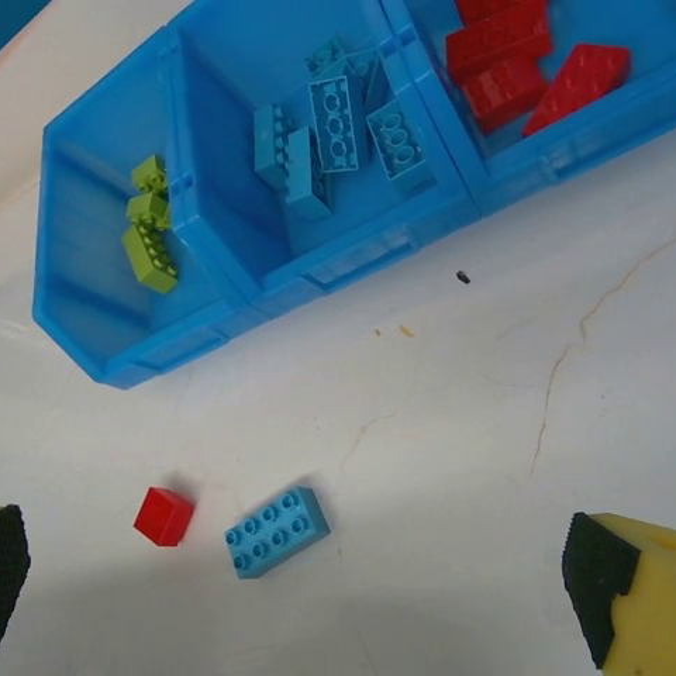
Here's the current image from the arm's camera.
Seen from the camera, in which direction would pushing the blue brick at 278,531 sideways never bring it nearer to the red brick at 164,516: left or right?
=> right
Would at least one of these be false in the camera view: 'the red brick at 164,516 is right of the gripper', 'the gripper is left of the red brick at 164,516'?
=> yes
